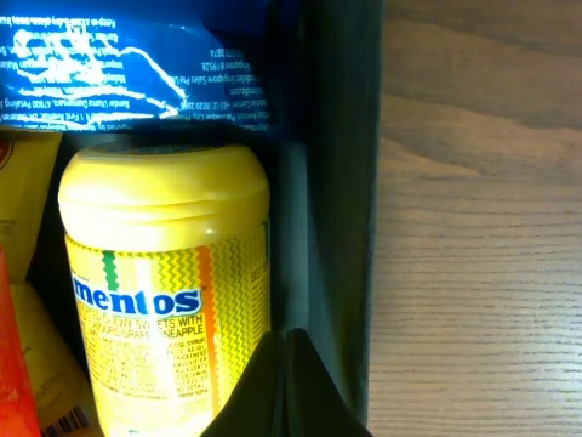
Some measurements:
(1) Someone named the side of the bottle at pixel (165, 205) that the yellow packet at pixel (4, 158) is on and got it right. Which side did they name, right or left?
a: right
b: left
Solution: b
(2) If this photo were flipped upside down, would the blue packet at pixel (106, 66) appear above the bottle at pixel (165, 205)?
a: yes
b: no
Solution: b
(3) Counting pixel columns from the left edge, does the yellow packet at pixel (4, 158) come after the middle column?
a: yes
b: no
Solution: b
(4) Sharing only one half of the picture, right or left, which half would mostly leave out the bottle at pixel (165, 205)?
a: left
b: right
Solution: b
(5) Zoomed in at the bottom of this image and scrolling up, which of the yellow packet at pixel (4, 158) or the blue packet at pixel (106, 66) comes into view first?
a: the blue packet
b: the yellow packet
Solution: b
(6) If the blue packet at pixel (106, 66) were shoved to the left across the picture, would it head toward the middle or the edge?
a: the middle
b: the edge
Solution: b
